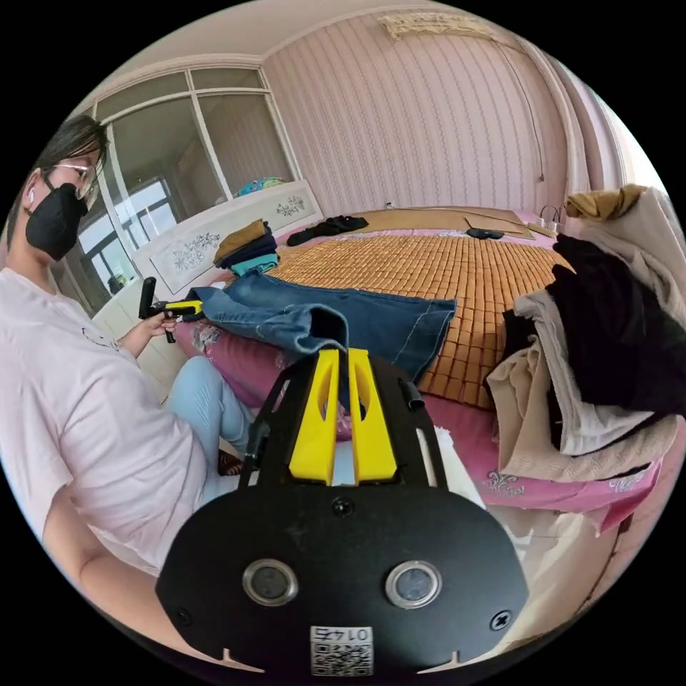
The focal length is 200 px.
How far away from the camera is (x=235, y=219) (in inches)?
52.10

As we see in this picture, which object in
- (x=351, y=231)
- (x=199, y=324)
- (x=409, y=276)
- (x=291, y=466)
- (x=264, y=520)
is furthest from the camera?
(x=351, y=231)

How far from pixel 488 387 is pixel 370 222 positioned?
1445 millimetres

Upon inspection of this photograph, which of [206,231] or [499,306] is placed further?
[206,231]

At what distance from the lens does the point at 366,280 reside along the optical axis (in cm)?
60.7

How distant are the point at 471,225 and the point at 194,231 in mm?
1826

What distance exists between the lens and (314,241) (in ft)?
4.073

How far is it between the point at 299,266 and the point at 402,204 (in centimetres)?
140.8

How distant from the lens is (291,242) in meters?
1.346

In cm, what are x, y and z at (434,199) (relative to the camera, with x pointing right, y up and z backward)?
(78.9, 133.8, -139.3)

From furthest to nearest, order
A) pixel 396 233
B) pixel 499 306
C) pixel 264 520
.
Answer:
pixel 396 233 > pixel 499 306 > pixel 264 520

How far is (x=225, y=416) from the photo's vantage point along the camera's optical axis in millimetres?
633

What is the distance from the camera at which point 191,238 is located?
1.098 metres

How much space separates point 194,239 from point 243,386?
1352mm

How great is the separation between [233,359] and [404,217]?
4.532 ft

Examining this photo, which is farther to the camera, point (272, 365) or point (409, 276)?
point (409, 276)

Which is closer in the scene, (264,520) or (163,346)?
(264,520)

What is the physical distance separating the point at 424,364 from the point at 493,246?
27.82 inches

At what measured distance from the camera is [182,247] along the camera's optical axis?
1062 millimetres

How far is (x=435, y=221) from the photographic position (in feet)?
3.285

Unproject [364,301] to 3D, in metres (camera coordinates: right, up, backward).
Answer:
(0.049, 0.123, -0.496)

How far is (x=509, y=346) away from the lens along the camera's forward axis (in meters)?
0.234

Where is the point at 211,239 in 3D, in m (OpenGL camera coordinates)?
(-1.028, 0.848, -1.219)
